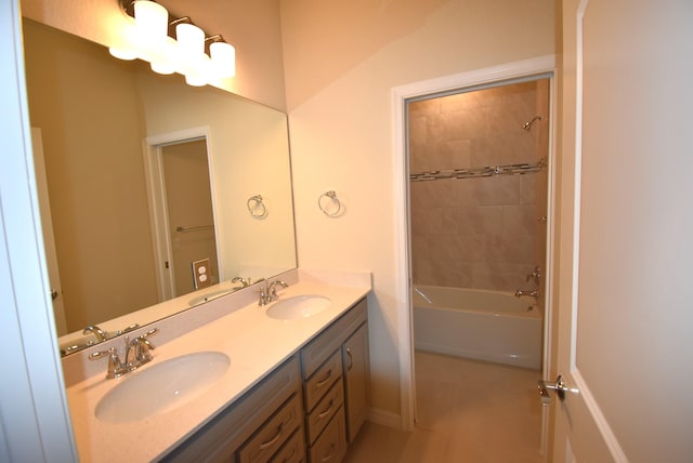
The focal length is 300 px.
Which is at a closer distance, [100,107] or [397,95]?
[100,107]

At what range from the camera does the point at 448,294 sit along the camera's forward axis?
10.7 feet

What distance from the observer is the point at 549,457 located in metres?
1.50

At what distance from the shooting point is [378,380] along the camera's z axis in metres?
1.96

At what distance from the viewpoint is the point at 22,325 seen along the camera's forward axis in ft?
1.09

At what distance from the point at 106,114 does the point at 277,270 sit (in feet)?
4.01

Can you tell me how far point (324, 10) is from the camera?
185cm

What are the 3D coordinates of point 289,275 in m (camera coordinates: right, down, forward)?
(-0.40, 0.31, 2.06)

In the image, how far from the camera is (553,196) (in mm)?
1463

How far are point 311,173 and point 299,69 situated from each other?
2.25 ft

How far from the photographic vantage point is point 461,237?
3.18 meters

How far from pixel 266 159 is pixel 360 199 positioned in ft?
2.21

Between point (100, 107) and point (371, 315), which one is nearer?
point (100, 107)

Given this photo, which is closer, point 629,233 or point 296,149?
point 629,233

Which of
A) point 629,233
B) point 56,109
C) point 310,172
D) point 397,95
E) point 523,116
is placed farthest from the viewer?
point 523,116

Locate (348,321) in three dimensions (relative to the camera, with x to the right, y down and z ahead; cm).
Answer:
(1, 51, 165)

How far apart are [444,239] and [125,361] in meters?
2.91

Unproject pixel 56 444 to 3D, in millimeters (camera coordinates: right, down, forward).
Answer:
(-349, 256, 355)

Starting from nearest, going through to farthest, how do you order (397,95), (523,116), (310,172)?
(397,95) < (310,172) < (523,116)

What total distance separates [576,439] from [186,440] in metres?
0.98

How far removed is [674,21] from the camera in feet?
1.20

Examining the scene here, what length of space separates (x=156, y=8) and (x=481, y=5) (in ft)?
4.86

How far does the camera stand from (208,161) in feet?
5.26
